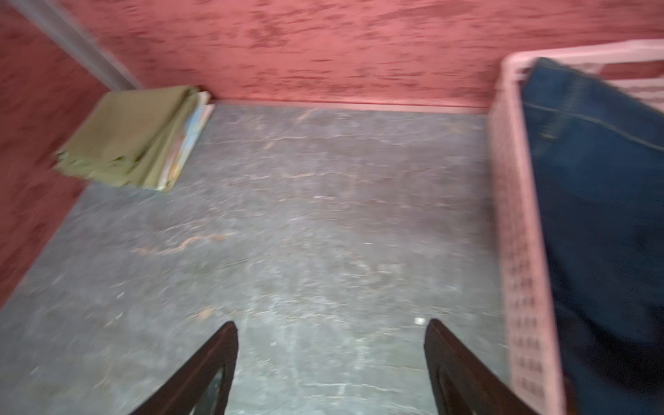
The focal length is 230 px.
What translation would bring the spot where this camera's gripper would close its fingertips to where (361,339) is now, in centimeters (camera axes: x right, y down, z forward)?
(3.9, 9.4, 16.6)

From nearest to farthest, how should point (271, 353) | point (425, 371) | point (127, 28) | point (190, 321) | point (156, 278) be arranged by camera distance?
point (425, 371)
point (271, 353)
point (190, 321)
point (156, 278)
point (127, 28)

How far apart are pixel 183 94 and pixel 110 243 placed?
0.927 ft

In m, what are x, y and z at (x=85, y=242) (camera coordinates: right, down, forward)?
(-0.433, 0.070, 0.417)

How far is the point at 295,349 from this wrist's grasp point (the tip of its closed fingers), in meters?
0.21

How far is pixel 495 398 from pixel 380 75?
38.6 cm

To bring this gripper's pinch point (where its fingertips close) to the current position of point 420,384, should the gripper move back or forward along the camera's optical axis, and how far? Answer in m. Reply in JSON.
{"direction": "forward", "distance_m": 0.138}

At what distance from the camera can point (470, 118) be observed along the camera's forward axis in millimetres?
341

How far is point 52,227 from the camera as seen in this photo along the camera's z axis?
48.8 cm

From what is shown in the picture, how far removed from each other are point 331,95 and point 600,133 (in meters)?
0.35

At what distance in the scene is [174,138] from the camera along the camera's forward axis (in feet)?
1.42

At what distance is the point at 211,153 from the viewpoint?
0.44m

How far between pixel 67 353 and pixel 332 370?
1.281ft

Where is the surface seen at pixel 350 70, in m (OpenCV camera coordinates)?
(0.036, -0.196, 0.373)

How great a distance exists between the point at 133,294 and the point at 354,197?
1.173 ft

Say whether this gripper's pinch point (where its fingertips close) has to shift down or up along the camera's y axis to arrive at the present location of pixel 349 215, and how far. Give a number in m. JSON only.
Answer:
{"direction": "up", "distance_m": 0.032}

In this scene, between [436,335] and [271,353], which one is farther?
[271,353]

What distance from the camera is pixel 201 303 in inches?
12.61

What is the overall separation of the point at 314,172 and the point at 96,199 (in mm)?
446

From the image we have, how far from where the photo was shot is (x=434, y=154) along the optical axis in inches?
13.08

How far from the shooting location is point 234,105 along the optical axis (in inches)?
18.85

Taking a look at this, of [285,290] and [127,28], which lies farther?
[127,28]

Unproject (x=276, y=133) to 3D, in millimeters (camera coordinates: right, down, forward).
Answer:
(-92, -113, 420)

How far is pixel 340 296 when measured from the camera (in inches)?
11.14

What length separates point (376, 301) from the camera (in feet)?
0.89

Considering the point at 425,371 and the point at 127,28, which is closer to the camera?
the point at 425,371

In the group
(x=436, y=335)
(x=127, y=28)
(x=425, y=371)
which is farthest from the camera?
(x=127, y=28)
